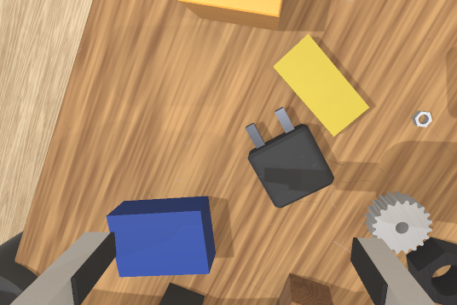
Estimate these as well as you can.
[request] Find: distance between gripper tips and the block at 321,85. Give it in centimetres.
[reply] ~12.1 cm
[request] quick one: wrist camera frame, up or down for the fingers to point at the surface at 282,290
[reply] down
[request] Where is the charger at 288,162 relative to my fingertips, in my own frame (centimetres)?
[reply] 3.1 cm right; 0.3 cm up; 9.5 cm forward
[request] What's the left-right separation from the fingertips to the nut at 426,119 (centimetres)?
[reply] 12.2 cm right
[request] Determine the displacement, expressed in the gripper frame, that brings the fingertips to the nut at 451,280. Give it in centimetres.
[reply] 15.2 cm right; 8.6 cm down; 9.6 cm forward
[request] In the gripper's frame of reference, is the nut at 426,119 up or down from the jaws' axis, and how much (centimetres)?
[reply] 3.0 cm up
